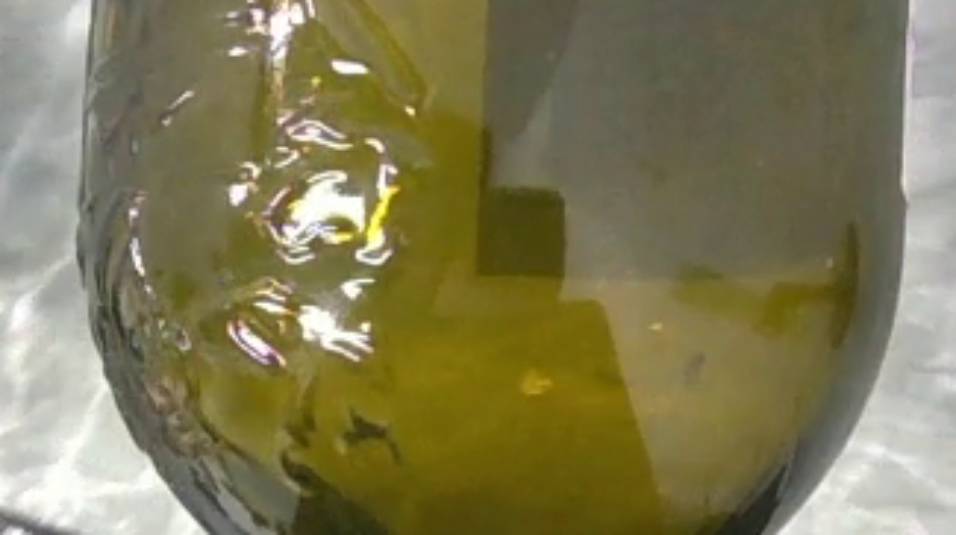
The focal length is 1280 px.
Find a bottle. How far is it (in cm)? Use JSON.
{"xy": [492, 142], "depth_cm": 8.7}
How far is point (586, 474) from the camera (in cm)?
9.3
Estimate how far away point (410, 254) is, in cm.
9.0
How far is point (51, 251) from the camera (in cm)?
35.6
